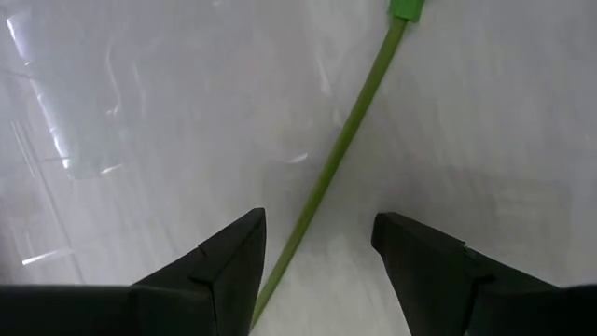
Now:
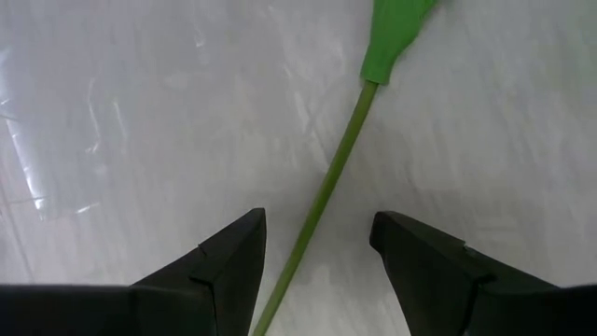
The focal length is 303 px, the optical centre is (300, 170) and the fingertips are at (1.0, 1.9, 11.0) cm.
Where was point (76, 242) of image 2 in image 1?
[102, 200]
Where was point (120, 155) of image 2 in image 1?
[140, 118]
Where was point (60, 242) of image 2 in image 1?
[87, 200]
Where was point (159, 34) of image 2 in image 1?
out of view
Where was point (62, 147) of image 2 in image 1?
[85, 109]
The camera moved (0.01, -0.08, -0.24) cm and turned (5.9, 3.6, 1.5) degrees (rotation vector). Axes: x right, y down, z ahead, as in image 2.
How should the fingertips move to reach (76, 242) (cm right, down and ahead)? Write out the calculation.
In image 1: (102, 200)
Lens distortion: small
Without the rotation = (102, 200) rotated by (-5.9, -3.6, -1.5) degrees = (71, 240)
Disparity in x = 71 − 76 = -5 px, too small to triangulate
Depth by eye ≈ 10.8 cm
Right of the camera = (x − centre x) × depth / focal length = (76 − 300) × 10.8 / 303 = -8.0 cm
Down from the camera = (y − centre y) × depth / focal length = (242 − 170) × 10.8 / 303 = 2.6 cm
From the fingertips = (right, down, depth) − fingertips = (-8.0, 2.6, 10.8) − (1.0, 1.9, 11.0) = (-9.0, 0.7, -0.2) cm
Between the fingers? no
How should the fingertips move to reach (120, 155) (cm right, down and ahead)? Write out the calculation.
In image 1: (140, 118)
Lens distortion: small
Without the rotation = (140, 118) rotated by (-5.9, -3.6, -1.5) degrees = (116, 153)
Disparity in x = 116 − 120 = -4 px, too small to triangulate
Depth by eye ≈ 10.2 cm
Right of the camera = (x − centre x) × depth / focal length = (120 − 300) × 10.2 / 303 = -6.1 cm
Down from the camera = (y − centre y) × depth / focal length = (155 − 170) × 10.2 / 303 = -0.5 cm
From the fingertips = (right, down, depth) − fingertips = (-6.1, -0.5, 10.2) − (1.0, 1.9, 11.0) = (-7.1, -2.4, -0.8) cm
Between the fingers? no
